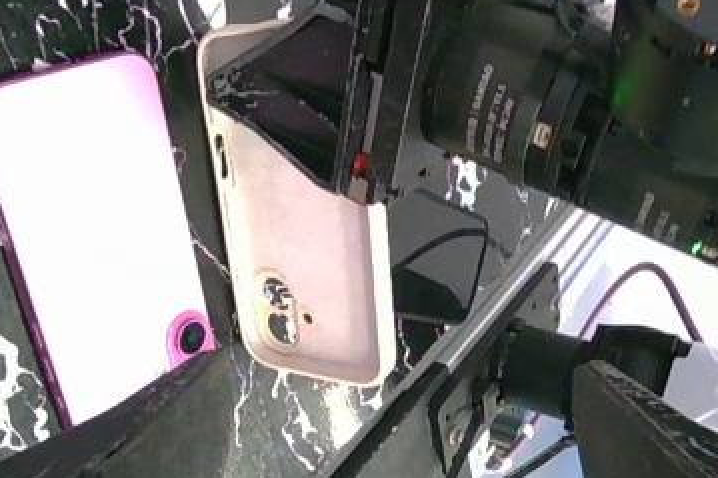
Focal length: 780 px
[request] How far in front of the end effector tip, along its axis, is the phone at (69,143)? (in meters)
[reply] 0.119 meters
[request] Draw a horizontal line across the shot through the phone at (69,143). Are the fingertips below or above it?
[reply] Below
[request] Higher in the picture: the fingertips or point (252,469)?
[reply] The fingertips
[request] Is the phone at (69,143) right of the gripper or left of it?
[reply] Left
